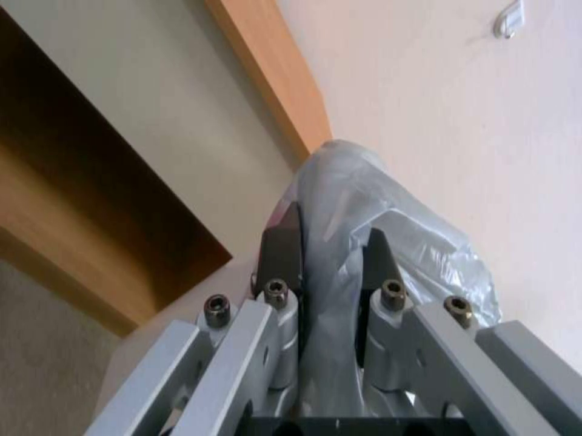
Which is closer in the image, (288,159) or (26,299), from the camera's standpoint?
(288,159)

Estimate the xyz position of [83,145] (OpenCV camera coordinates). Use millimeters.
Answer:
(-373, -97, 528)

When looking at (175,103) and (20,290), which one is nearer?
(175,103)

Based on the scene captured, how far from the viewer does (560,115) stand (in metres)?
0.746

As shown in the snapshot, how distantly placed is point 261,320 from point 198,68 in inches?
9.97

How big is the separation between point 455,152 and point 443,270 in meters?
0.774

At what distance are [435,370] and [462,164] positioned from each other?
2.812ft

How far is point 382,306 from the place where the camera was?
0.097 meters

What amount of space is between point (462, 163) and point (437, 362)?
85.6 cm

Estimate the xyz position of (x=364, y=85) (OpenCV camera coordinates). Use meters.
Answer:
(0.165, -0.225, 0.678)

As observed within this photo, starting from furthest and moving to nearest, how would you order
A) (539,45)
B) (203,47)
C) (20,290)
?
(539,45), (20,290), (203,47)

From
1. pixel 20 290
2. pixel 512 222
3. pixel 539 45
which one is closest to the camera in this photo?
pixel 20 290

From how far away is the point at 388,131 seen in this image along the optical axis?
2.431ft

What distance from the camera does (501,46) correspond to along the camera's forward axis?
0.652 meters

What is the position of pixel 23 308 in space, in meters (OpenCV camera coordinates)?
(-0.386, 0.099, 0.423)

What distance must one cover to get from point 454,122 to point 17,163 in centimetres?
87.0

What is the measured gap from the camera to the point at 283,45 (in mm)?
440

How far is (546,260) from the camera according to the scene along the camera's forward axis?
1.021 metres

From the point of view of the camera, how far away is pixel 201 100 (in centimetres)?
30.2

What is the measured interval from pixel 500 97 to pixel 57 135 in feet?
3.048

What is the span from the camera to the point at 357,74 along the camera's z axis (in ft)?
2.179

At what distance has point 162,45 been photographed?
275 millimetres
